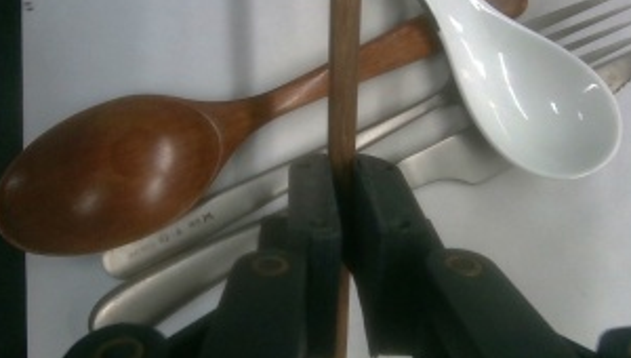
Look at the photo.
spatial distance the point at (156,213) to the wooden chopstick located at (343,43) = 8 cm
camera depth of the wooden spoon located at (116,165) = 13 cm
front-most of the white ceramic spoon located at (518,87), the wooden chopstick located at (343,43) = The wooden chopstick
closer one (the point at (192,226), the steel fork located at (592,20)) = The point at (192,226)
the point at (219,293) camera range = 15 cm
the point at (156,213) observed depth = 14 cm
